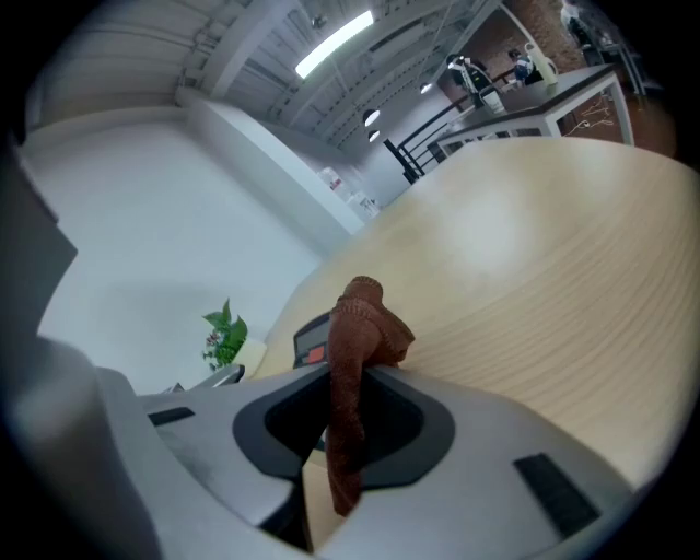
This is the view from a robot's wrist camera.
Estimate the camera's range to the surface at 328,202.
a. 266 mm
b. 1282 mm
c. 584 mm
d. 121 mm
b
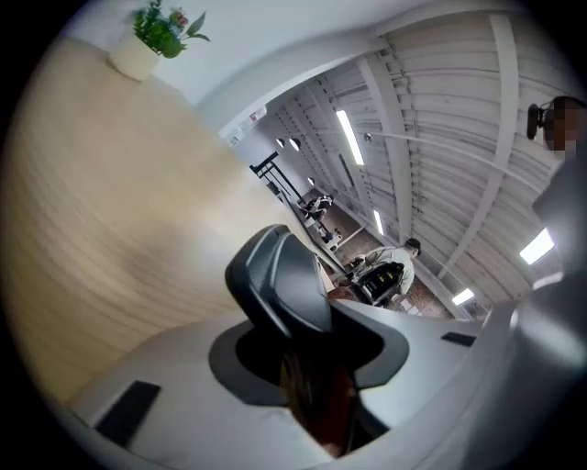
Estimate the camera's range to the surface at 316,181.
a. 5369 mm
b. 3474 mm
a
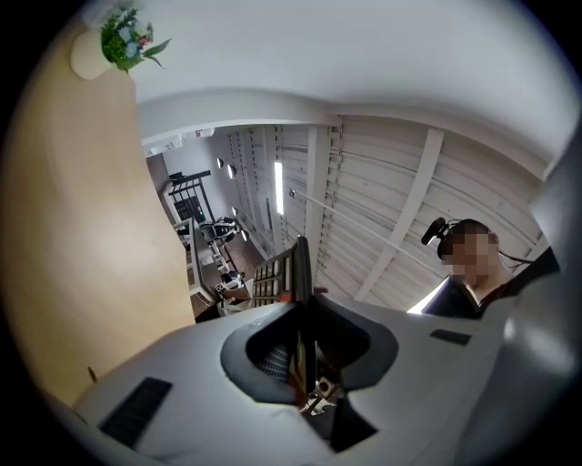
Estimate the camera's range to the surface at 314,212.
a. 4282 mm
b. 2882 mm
b
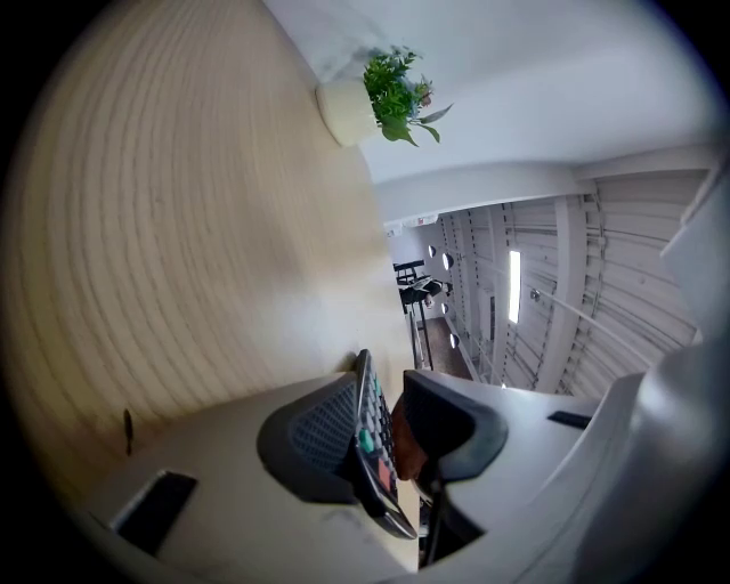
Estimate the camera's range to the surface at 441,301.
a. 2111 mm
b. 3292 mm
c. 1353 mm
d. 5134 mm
d
